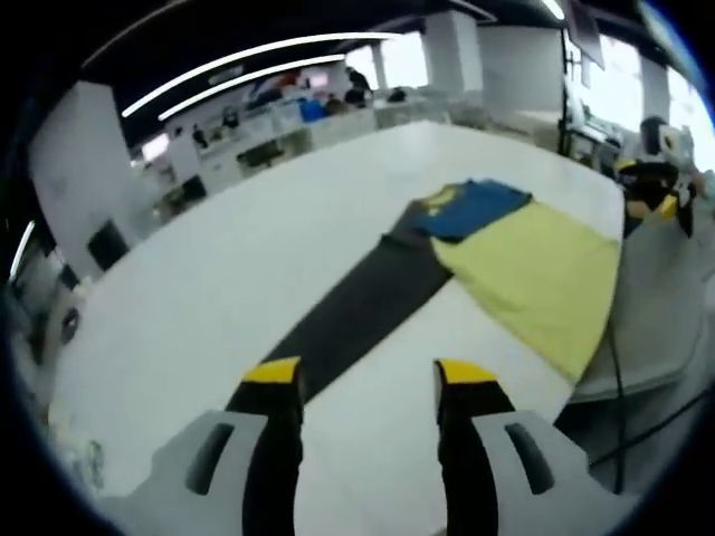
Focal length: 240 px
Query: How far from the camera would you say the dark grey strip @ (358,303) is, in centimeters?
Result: The dark grey strip @ (358,303) sits 32.2 centimeters from the camera.
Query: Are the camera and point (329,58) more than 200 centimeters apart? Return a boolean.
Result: True
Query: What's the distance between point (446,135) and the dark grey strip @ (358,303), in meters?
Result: The dark grey strip @ (358,303) lies at a distance from point (446,135) of about 0.964 meters.
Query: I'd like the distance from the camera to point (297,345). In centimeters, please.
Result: The distance from the camera to point (297,345) is 28.2 centimeters.
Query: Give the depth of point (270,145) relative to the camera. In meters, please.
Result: Point (270,145) has a depth from the camera of 2.788 meters.
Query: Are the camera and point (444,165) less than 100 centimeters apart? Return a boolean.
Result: True
